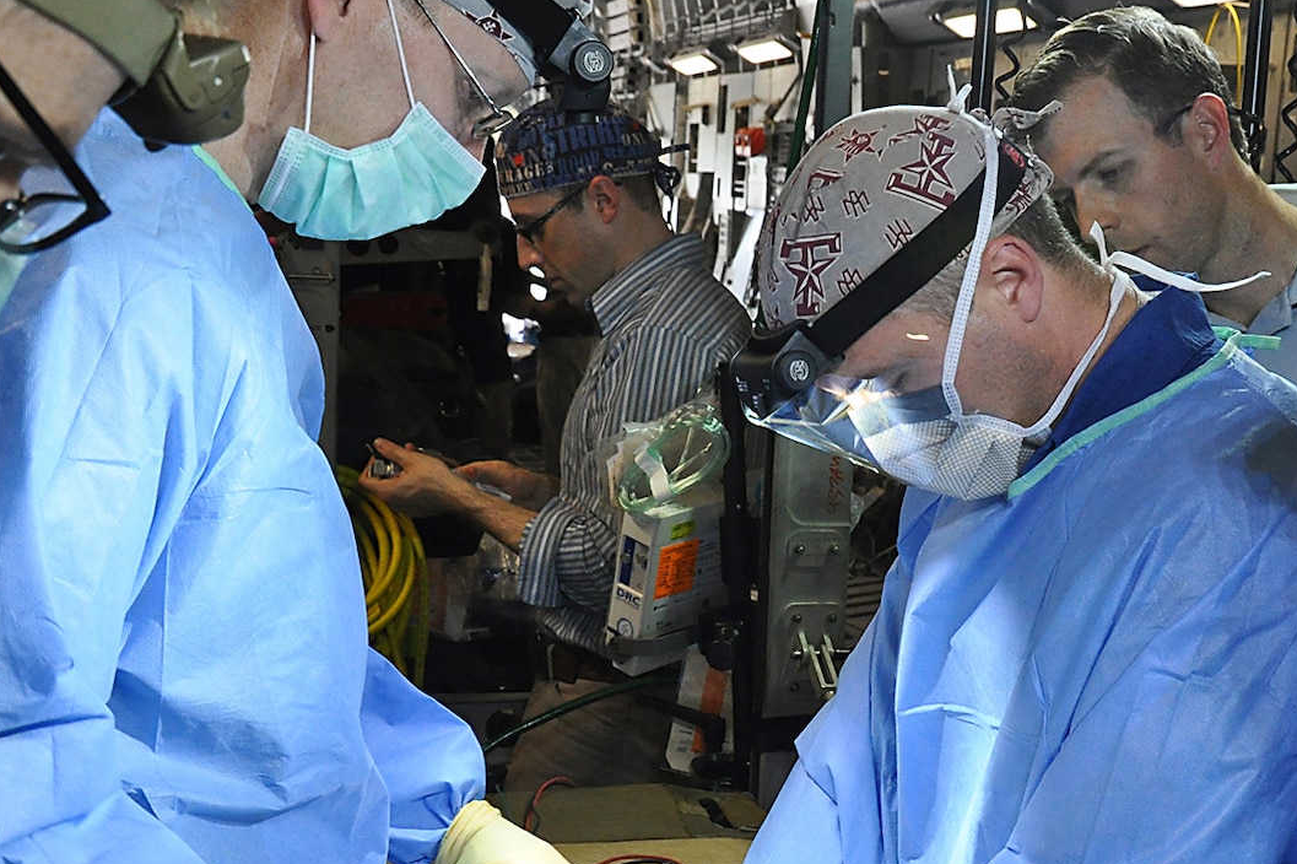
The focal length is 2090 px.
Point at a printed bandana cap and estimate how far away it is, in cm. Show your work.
Position in the image: (879, 199)
Opposite edges: (758, 273), (1038, 115)
Size in the image = √((1038 − 758)² + (273 − 115)²) = 322 px
Real size ≈ 18.7 cm
Distance = focal length × real size ÷ size in the image = 2090 × 18.7 ÷ 322 = 121.4 cm
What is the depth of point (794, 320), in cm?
122.9
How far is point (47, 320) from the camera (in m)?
0.899
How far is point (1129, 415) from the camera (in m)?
1.226
